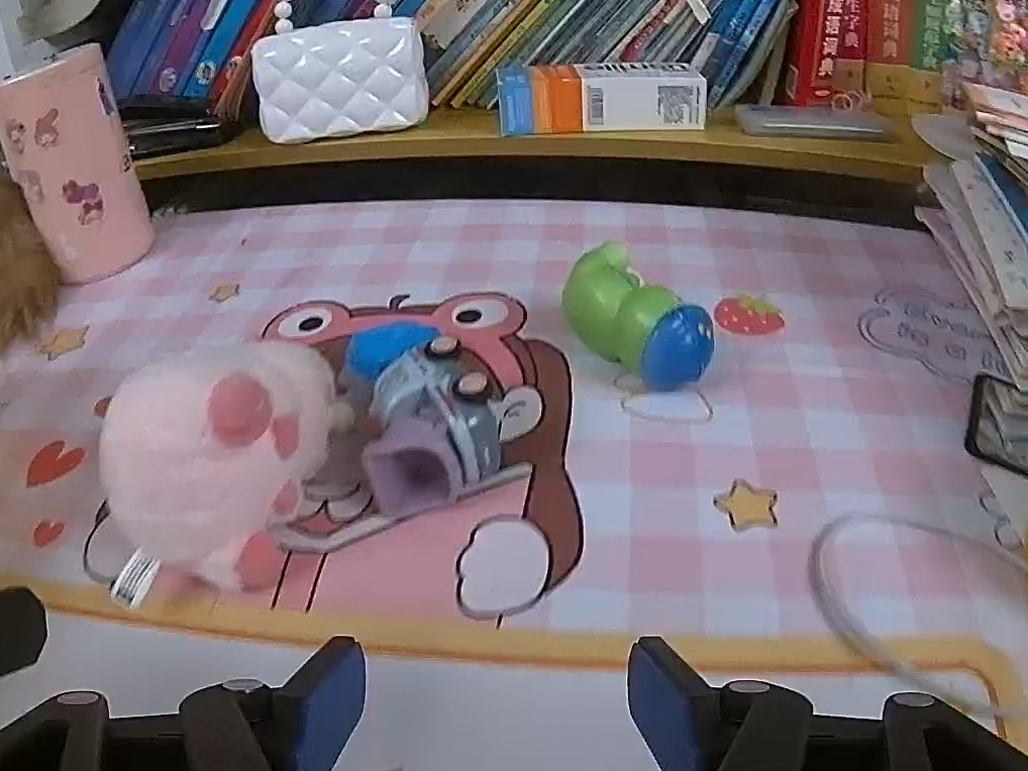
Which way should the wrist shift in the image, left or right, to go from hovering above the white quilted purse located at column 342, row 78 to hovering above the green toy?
Right
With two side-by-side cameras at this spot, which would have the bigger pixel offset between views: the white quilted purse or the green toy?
The green toy
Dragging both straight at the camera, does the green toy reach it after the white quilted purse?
No
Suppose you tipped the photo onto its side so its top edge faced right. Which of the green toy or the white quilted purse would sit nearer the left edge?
The green toy
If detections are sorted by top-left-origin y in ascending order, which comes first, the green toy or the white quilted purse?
The white quilted purse
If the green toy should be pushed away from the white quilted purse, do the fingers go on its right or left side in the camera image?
Left
